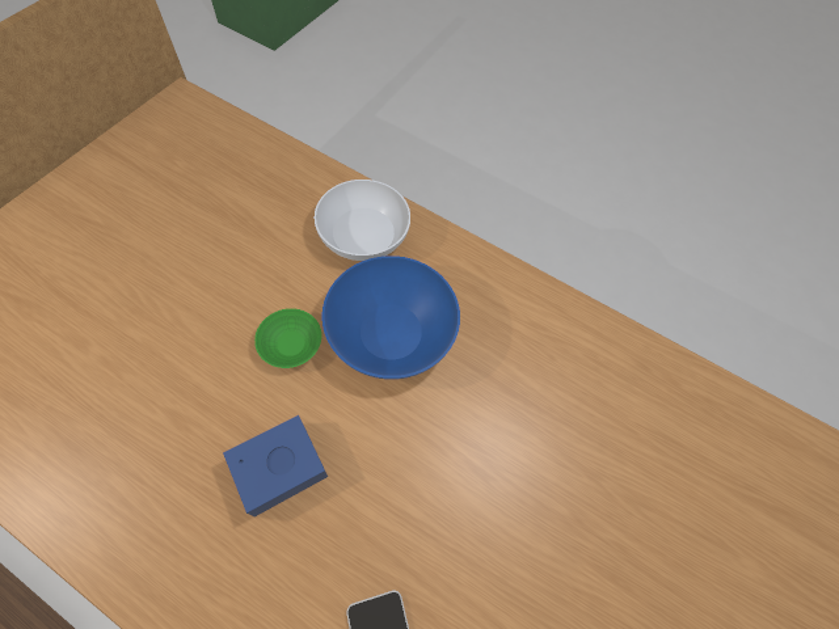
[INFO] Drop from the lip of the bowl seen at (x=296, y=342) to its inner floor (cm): 2.4
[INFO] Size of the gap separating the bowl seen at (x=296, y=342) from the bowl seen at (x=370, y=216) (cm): 12.0
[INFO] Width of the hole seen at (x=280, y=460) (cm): 4.0
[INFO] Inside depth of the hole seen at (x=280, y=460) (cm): 0.4
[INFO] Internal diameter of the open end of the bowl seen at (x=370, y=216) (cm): 16.8
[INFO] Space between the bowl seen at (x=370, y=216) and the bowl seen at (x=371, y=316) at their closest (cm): 1.7
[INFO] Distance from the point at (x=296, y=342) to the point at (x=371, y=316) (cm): 13.5
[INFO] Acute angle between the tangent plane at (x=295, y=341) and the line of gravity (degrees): 89
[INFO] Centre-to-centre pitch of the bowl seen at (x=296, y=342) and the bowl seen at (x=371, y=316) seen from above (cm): 17.1
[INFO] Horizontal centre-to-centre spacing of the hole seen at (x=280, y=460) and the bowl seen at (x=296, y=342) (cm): 20.4
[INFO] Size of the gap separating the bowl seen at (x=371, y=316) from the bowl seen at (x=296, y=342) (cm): 2.2
